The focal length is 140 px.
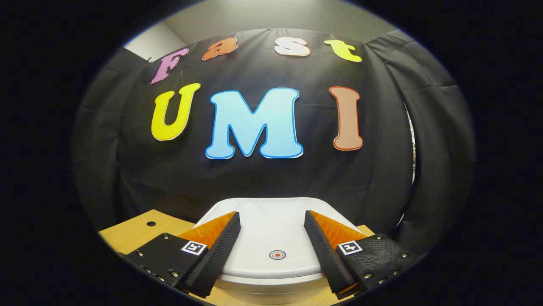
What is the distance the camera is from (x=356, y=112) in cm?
45.9

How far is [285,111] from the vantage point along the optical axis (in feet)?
1.467

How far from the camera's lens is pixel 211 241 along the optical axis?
8.0 centimetres

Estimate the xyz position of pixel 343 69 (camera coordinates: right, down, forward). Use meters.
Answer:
(0.335, -0.475, 0.451)

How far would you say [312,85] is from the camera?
1.493 ft

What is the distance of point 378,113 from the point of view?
0.447m

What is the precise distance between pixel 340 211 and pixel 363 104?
0.540 meters

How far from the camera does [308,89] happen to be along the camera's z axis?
17.92 inches

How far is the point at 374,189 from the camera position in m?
0.471

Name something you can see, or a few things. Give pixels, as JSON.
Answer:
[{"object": "pale wooden tabletop", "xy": [131, 231]}]

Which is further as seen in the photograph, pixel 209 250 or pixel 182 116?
pixel 182 116

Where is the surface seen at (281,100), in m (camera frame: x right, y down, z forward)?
(0.027, -0.228, 0.447)

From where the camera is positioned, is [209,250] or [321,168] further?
[321,168]

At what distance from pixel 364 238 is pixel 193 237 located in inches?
5.28

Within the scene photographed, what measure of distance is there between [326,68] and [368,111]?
0.290 m

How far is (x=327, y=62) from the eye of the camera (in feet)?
1.492

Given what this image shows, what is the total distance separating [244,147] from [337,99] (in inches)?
16.51
